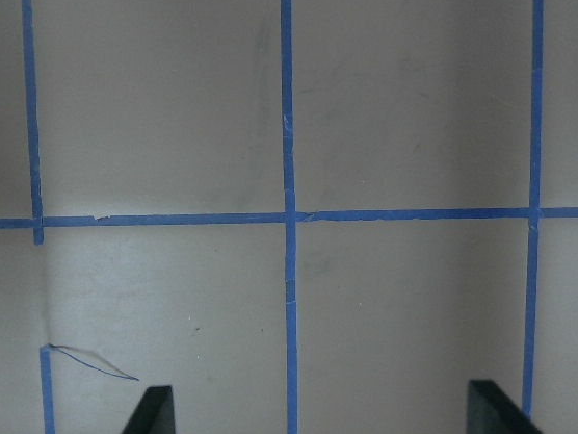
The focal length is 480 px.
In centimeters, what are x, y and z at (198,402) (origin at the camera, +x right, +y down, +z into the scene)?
(-9.2, 18.7, 48.6)

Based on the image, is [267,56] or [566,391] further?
[566,391]

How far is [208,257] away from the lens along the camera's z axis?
474 mm

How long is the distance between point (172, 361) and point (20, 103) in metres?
0.290

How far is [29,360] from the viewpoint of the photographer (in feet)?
1.571

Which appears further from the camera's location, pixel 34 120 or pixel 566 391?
pixel 566 391

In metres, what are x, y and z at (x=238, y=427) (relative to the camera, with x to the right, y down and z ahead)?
(-0.051, 0.213, 0.489)

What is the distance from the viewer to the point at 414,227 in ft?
1.560

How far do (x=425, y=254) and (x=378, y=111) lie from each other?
146mm

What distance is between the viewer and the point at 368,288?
48.0 centimetres

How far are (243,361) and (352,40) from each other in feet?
1.084

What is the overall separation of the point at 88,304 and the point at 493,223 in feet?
1.332

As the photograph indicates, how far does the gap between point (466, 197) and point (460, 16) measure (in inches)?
6.74

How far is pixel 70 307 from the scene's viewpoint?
1.559 ft

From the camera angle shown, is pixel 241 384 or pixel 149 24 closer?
pixel 149 24

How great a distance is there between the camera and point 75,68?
45.6cm

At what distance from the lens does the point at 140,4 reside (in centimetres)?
45.2

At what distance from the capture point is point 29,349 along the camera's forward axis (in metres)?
0.478

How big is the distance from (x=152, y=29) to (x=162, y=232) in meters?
0.192

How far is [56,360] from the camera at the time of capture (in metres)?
0.479

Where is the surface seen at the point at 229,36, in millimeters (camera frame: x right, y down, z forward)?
(-56, -170, 456)
